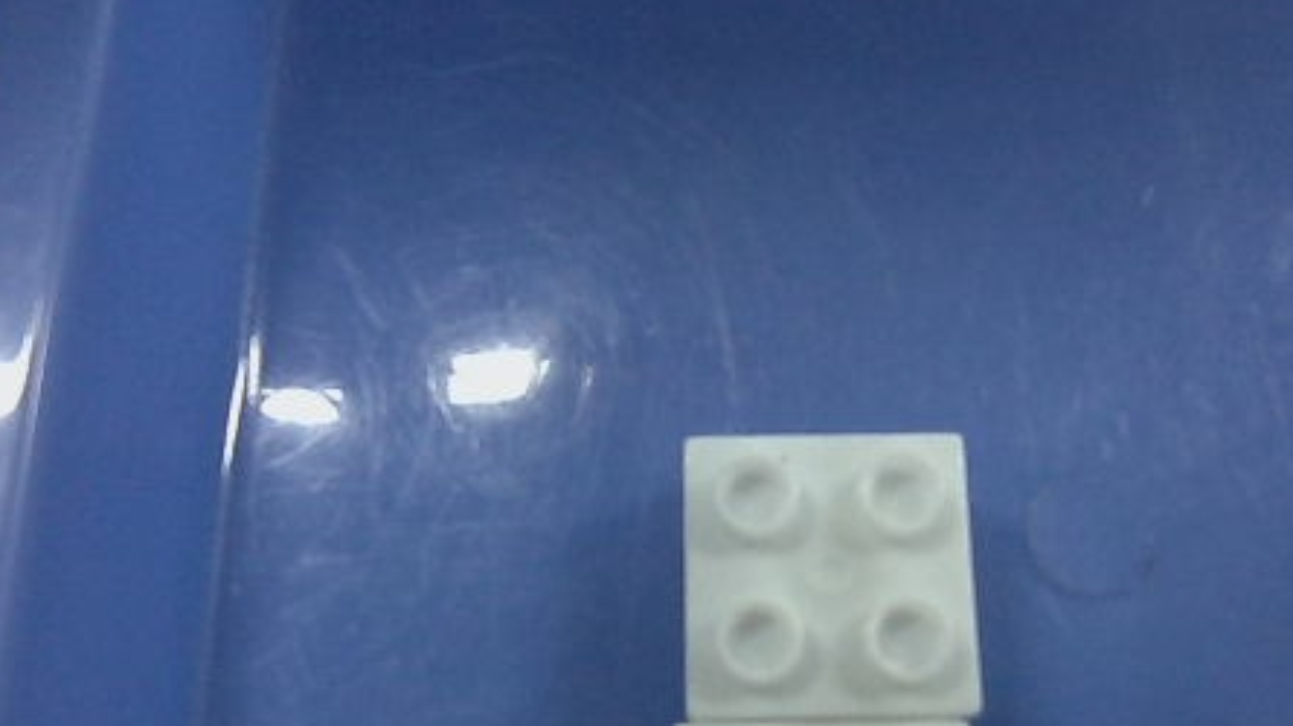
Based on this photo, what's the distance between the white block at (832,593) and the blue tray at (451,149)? It comes to 85mm.
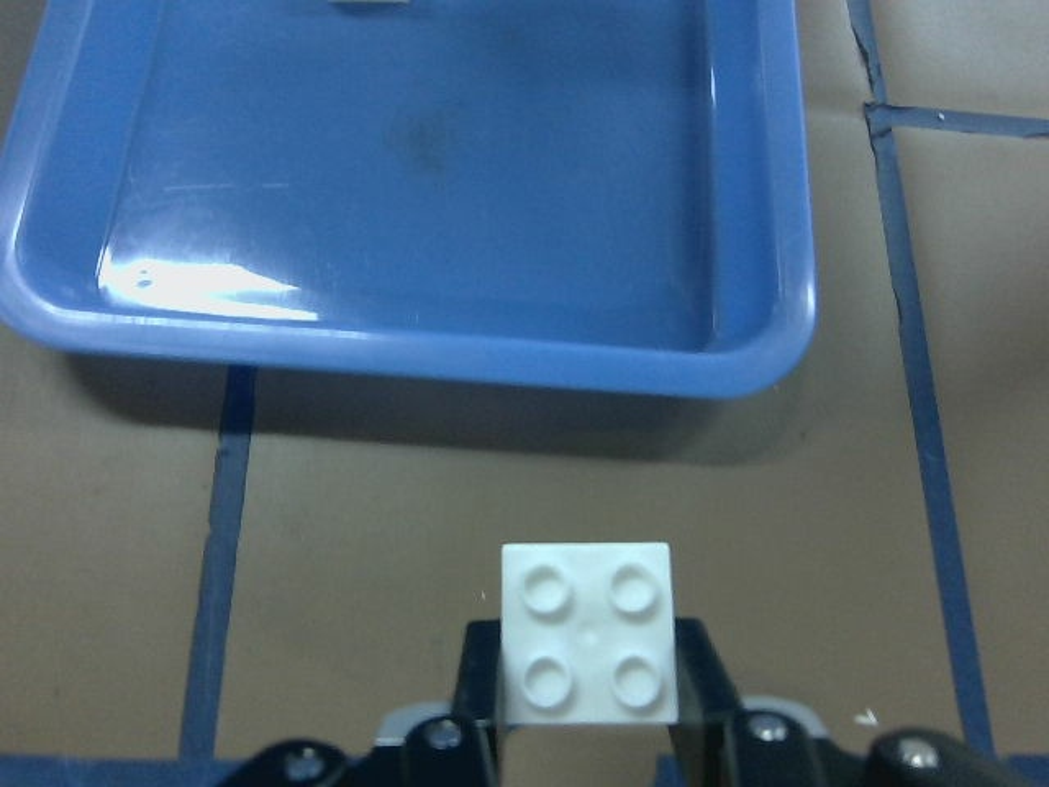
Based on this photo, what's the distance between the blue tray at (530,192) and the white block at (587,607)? It comes to 188mm.
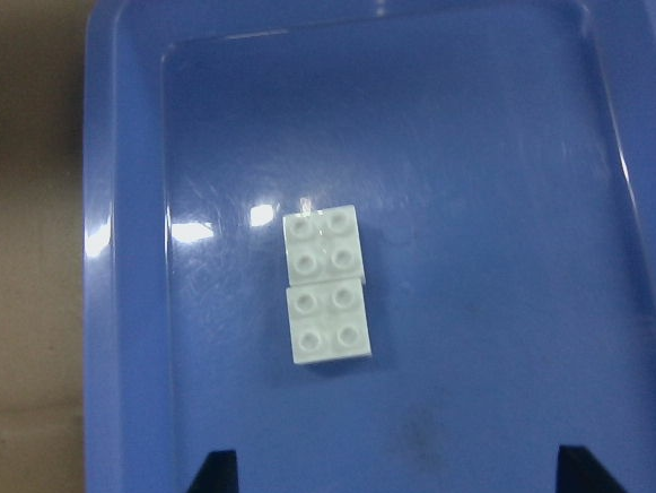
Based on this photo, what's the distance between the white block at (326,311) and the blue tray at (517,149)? It comes to 120mm.
